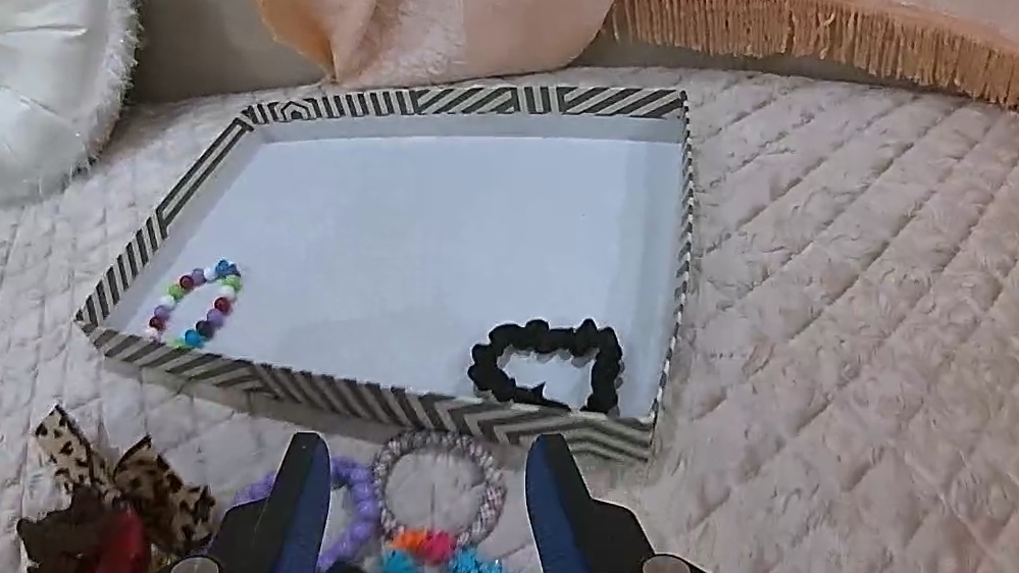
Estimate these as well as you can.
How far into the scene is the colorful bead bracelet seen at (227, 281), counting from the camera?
The camera sees the colorful bead bracelet seen at (227, 281) at a depth of 0.37 m.
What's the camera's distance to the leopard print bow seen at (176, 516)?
The estimated depth of the leopard print bow seen at (176, 516) from the camera is 0.23 m.
